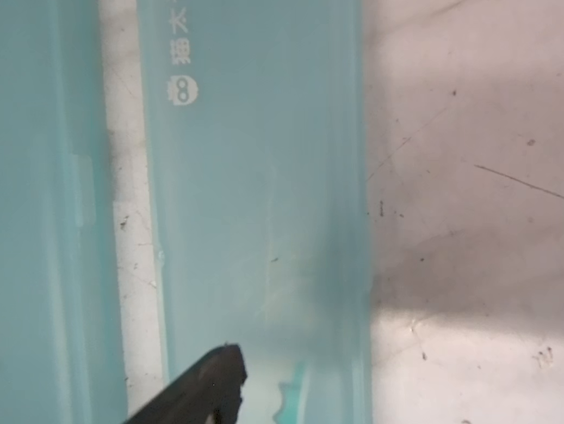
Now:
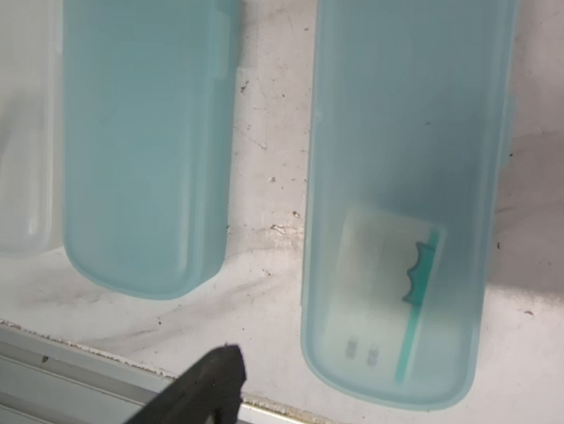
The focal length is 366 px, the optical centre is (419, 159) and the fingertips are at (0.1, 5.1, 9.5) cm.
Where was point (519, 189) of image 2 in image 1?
[436, 294]
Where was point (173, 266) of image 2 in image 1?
out of view
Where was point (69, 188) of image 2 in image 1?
out of view
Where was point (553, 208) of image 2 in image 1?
[474, 309]
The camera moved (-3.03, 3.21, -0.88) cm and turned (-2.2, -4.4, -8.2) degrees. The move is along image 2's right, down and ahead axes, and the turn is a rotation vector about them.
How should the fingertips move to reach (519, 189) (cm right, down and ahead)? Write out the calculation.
In image 1: (436, 294)
Lens distortion: small, but non-square pixels can throw off triangulation
Depth by eye: about 14.8 cm
Right of the camera = (x - centre x) * depth / focal length = (519 - 419) * 14.8 / 366 = 4.0 cm
Down from the camera = (y - centre y) * depth / focal length = (189 - 159) * 14.8 / 366 = 1.2 cm
From the fingertips = (right, down, depth) - fingertips = (4.0, 1.2, 14.8) - (0.1, 5.1, 9.5) = (3.9, -3.9, 5.3) cm
Between the fingers? no
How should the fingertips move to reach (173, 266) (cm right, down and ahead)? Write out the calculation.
In image 1: out of view, so can't triangulate
Depth by eye: about 16.1 cm
Right of the camera: about -10.8 cm
Down from the camera: about 4.4 cm
From the fingertips = (right, down, depth) - fingertips = (-10.8, 4.4, 16.1) - (0.1, 5.1, 9.5) = (-10.9, -0.7, 6.6) cm
Between the fingers? no
